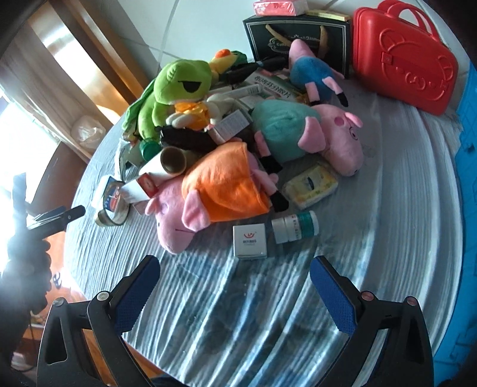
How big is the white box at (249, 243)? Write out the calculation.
Actual span ≈ 3.8 cm
Edge pixels: (248, 224), (251, 258)
Span in the image = sqrt((251 - 248)^2 + (258 - 224)^2) = 34 px
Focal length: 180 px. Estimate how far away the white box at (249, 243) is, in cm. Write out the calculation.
Depth = focal length * actual span / span in the image = 180 * 3.8 / 34 = 20.1 cm
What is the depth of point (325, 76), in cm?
25.5
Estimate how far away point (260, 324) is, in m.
0.21
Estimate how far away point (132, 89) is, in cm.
66.4
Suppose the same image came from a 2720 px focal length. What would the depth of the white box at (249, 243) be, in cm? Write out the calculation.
Depth = focal length * actual span / span in the image = 2720 * 3.8 / 34 = 304.0 cm
